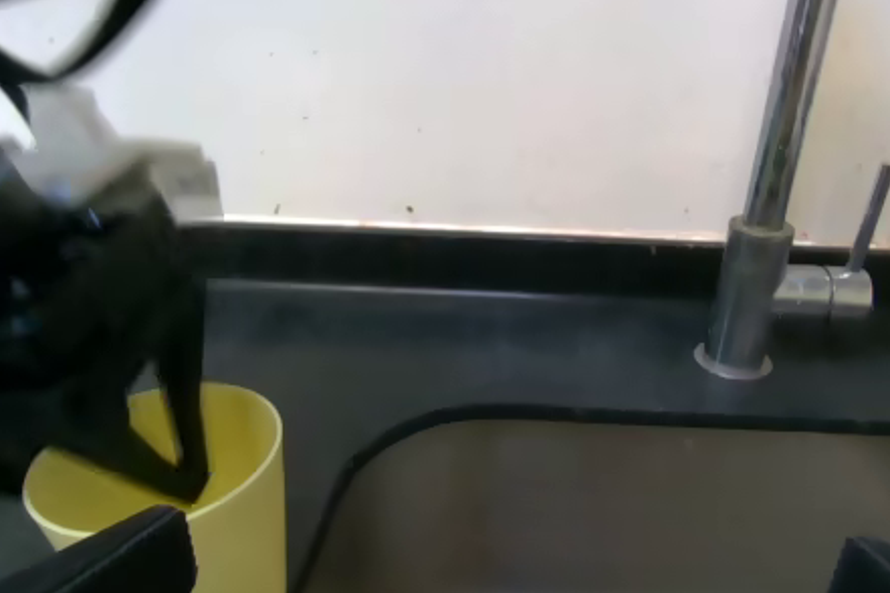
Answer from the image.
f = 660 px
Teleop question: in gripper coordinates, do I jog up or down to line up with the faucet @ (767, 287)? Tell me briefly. Move the gripper down.
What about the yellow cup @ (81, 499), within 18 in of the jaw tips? Yes.
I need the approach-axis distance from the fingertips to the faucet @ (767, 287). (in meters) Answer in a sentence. The gripper's remaining advance to be level with the faucet @ (767, 287) is 0.277 m.
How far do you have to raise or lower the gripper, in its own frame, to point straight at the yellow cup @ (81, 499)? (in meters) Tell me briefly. Move 0.079 m down.
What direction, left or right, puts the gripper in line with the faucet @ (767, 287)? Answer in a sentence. To bring the tool in line with the faucet @ (767, 287), nudge it right.
